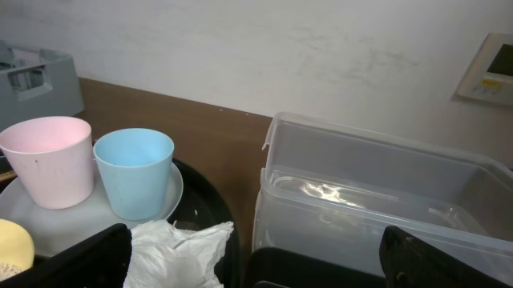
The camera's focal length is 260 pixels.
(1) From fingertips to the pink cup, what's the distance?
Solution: 30.2 centimetres
